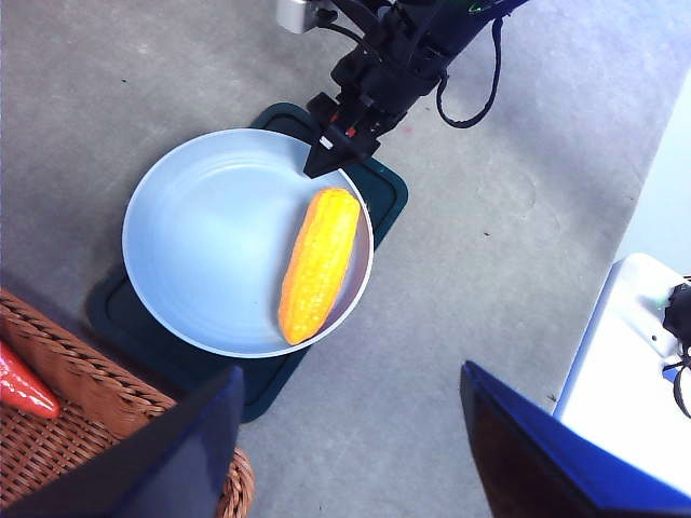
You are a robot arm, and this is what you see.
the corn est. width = 0.047 meters.
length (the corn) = 0.139 meters.
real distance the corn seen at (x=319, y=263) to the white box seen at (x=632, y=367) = 0.319 meters.
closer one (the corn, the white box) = The corn.
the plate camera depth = 0.428 meters.
